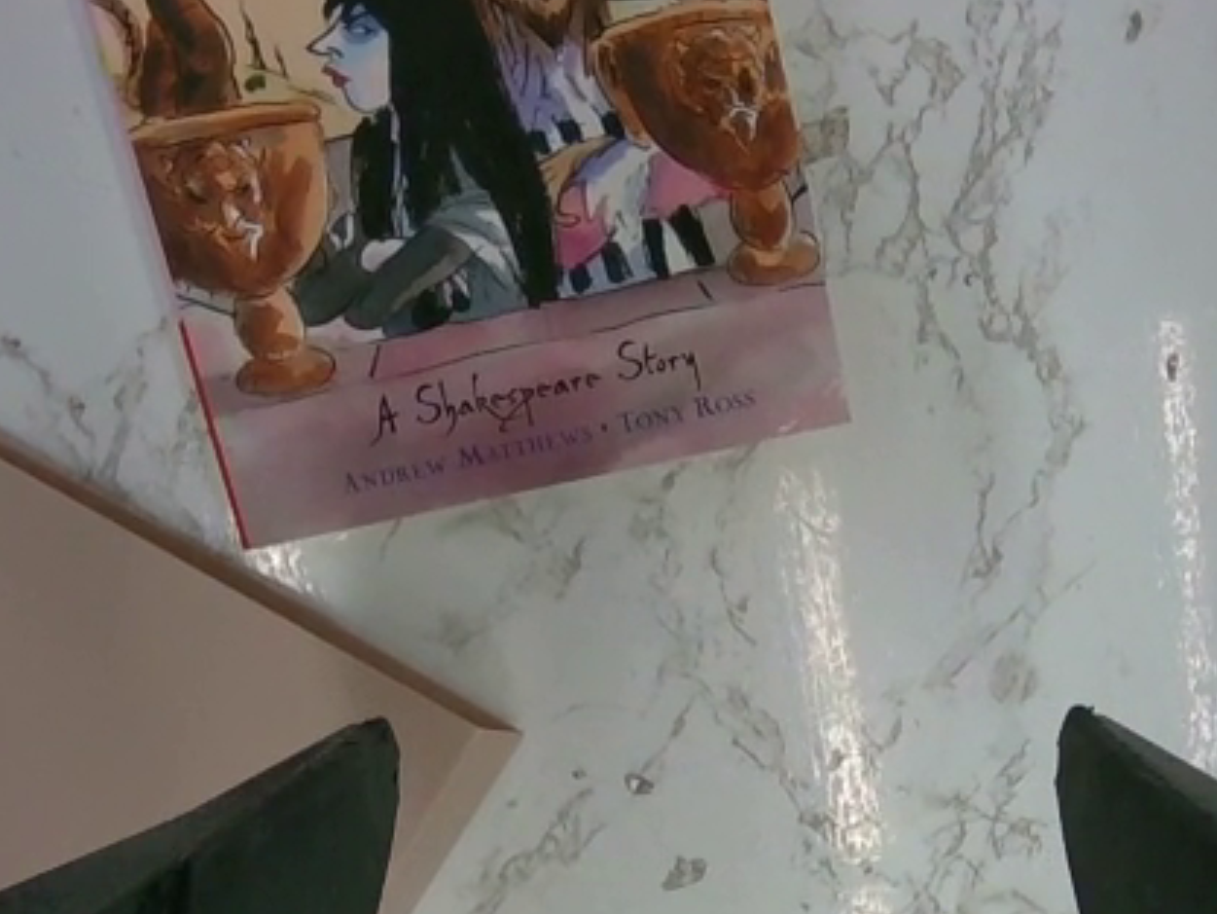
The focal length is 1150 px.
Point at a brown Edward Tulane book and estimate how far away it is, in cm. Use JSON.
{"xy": [36, 673], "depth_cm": 22.1}
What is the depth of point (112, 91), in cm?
21.7
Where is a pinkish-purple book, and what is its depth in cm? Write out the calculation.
Location: (465, 150)
Edge pixels: (155, 225), (789, 92)
Apparent span = √((789 − 155)² + (225 − 92)²) = 648 px
Actual span ≈ 12.7 cm
Depth = focal length × actual span / apparent span = 1150 × 12.7 / 648 = 22.5 cm
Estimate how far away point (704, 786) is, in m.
0.27
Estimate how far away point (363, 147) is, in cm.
22.3
